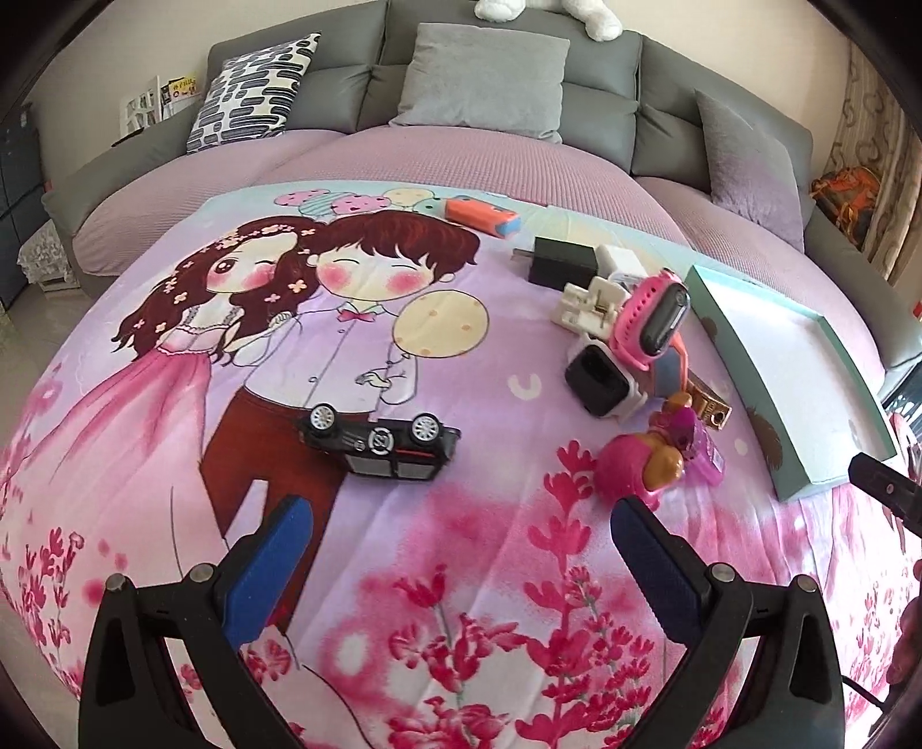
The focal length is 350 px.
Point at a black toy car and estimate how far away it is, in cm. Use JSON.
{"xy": [389, 448], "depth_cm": 14.1}
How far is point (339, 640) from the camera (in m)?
0.11
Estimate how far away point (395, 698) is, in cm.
9.7
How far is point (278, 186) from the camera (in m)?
0.38
